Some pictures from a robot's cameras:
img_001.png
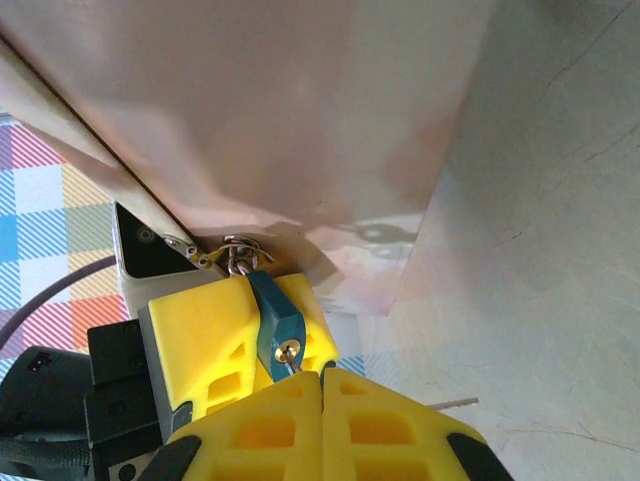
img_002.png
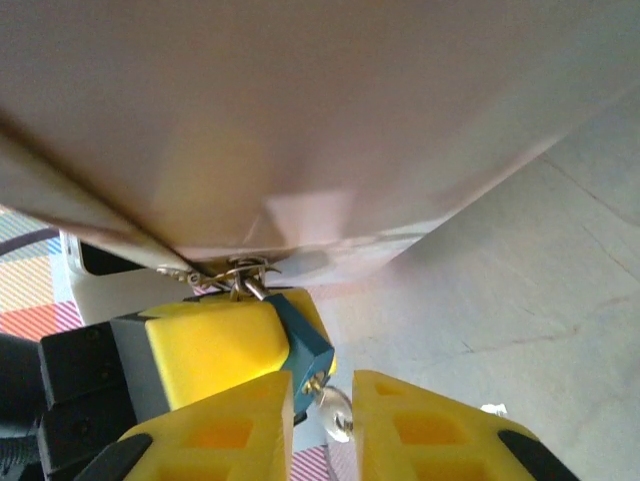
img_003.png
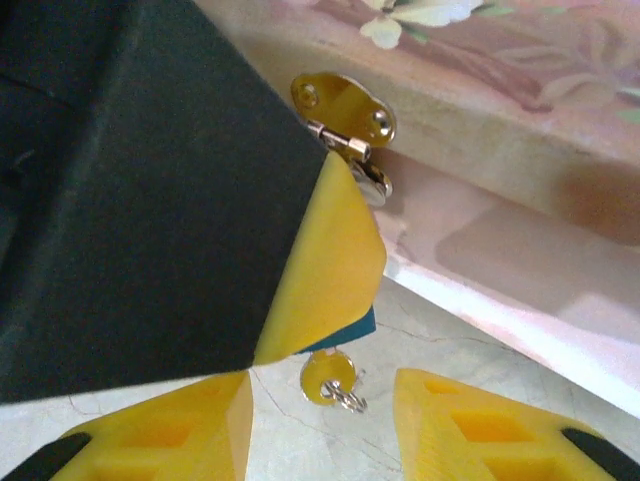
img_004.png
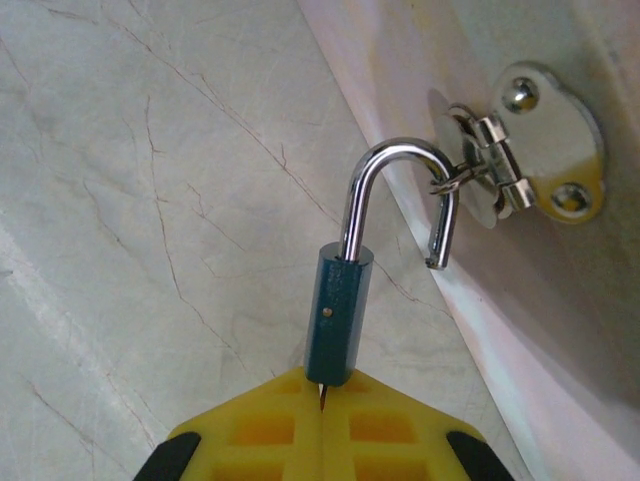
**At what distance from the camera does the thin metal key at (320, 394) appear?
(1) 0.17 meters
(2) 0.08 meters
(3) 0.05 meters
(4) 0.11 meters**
2

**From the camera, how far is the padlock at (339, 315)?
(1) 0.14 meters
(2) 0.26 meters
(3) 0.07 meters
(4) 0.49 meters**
3

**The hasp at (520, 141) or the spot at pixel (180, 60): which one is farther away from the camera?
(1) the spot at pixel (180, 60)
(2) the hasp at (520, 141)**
1

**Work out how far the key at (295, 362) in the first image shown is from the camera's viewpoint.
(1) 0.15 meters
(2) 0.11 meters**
2

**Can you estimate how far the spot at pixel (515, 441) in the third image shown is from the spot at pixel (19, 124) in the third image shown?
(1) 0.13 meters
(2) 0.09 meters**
2

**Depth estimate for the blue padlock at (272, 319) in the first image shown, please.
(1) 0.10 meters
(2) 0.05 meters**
1

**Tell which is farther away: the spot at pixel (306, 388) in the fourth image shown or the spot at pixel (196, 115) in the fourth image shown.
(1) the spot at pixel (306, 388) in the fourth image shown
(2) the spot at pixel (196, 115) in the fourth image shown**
2

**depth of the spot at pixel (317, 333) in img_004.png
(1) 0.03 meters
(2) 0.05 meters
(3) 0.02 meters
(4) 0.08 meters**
4

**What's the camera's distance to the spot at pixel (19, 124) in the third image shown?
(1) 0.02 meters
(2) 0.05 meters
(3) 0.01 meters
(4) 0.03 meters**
2

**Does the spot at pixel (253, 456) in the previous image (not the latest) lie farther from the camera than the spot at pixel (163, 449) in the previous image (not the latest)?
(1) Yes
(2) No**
1

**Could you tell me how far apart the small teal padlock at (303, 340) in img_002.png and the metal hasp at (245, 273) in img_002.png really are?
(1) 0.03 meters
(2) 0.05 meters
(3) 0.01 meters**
1

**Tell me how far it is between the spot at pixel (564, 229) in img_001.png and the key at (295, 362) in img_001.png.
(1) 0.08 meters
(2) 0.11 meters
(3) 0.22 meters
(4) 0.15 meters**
2

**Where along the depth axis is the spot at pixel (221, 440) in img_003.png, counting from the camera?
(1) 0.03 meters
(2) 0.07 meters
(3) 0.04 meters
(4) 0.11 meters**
2

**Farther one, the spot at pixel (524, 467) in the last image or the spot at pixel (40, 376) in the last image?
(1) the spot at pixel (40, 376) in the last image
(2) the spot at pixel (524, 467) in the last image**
2

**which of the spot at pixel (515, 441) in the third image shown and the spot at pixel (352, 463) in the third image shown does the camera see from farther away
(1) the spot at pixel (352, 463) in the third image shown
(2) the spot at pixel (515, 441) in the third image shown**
1

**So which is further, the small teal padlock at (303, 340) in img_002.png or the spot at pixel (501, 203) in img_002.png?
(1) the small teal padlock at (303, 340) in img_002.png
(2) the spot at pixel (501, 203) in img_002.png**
2

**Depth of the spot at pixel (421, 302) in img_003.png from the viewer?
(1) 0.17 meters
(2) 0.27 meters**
1

